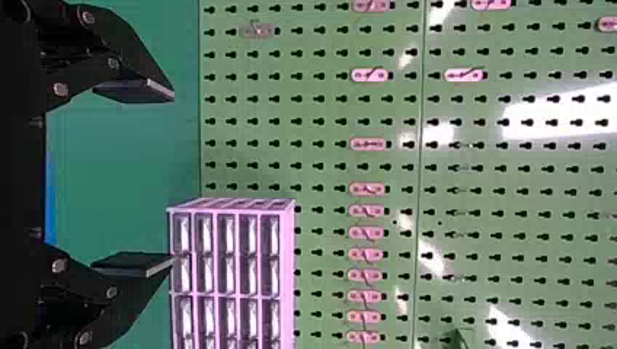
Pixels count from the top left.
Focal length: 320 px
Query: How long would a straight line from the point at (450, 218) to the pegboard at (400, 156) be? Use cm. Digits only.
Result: 17.7
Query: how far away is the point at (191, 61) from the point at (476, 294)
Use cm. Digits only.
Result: 81.2
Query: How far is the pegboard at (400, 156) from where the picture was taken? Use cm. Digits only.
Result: 69.1
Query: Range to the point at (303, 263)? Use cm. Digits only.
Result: 72.6
